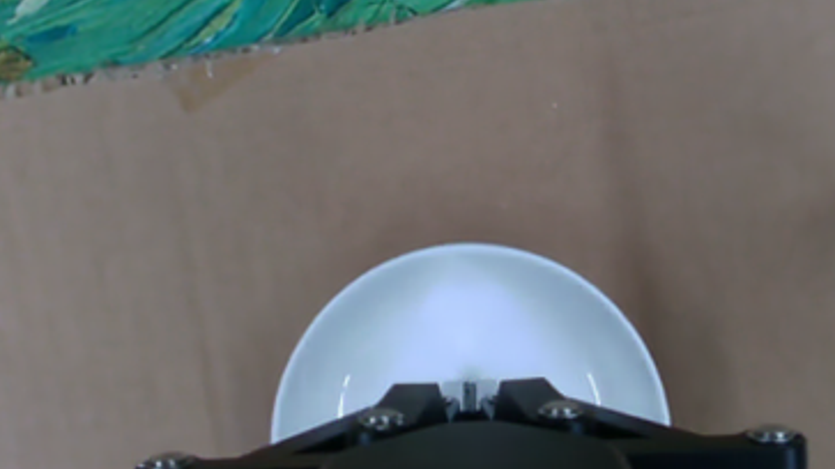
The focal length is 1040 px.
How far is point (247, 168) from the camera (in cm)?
29.0
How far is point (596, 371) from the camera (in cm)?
27.4
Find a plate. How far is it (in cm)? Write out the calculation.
Location: (470, 329)
Edge pixels: (298, 345), (635, 329)
Size in pixels = sqrt((635 - 298)**2 + (345 - 329)**2) = 337 px
Physical size ~ 8.8 cm
Distance = focal length * physical size / size in pixels = 1040 * 8.8 / 337 = 27.2 cm
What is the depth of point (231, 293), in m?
0.291
